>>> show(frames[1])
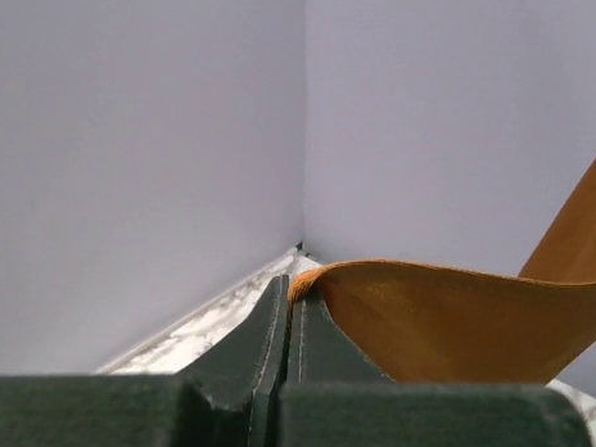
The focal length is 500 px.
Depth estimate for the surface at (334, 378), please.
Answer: about 3.1 inches
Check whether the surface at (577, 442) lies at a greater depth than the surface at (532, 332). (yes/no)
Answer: no
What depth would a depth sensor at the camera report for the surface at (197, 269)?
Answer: about 37.3 inches
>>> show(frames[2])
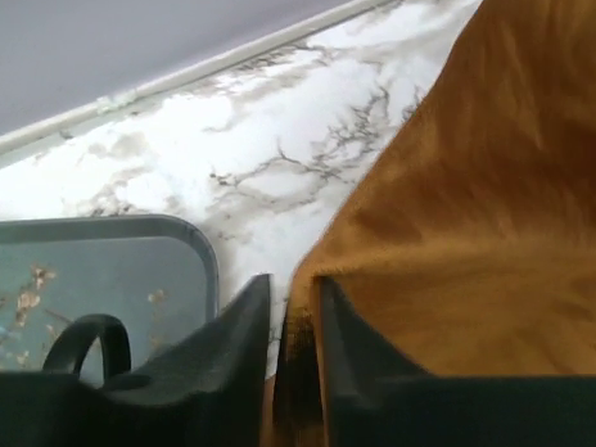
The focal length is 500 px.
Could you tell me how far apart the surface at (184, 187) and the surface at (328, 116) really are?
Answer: about 4.7 inches
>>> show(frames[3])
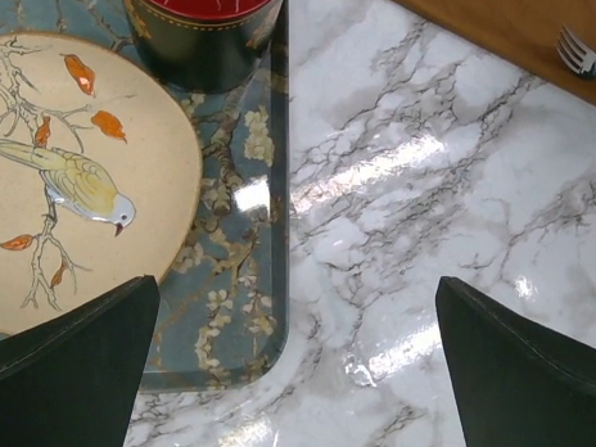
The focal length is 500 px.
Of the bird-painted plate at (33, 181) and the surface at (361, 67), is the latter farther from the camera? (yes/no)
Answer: yes
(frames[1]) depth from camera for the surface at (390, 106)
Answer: about 34.8 inches
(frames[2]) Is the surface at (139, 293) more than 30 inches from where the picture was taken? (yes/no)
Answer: no
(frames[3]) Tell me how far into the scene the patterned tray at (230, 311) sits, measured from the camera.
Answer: about 14.6 inches
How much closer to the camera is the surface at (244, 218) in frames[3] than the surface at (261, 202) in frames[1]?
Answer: 25.2 inches
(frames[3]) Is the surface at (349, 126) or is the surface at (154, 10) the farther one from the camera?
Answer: the surface at (349, 126)
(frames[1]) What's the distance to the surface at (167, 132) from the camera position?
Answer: about 31.2 inches
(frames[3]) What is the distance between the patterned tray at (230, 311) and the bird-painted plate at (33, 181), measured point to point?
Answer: about 6.4 inches
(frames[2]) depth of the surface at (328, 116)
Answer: about 15.1 inches
